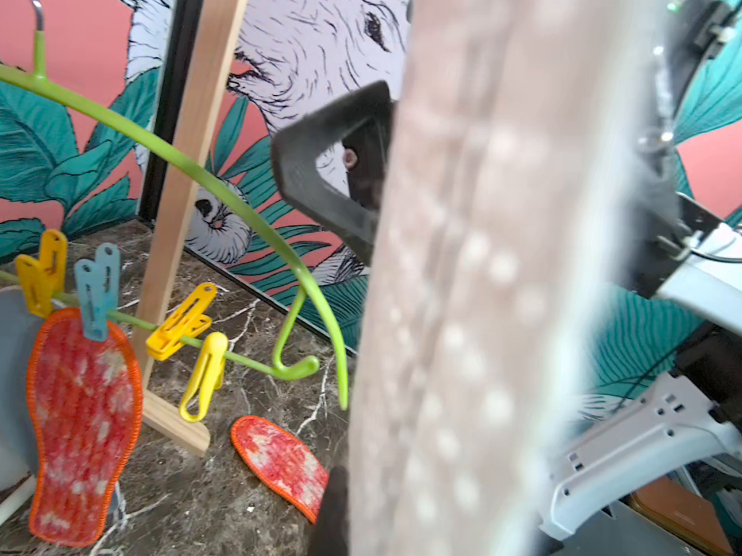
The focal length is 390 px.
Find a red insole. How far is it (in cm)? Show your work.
Position in the image: (83, 373)
Edge pixels: (35, 427), (139, 427)
Size in the image = 139 − 35 = 104 px
Real size ≈ 7.4 cm
Distance from the camera = focal length × real size ÷ size in the image = 390 × 7.4 ÷ 104 = 27.8 cm
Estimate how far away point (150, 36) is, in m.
0.65
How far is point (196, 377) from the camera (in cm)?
24.2
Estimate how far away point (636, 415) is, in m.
0.38
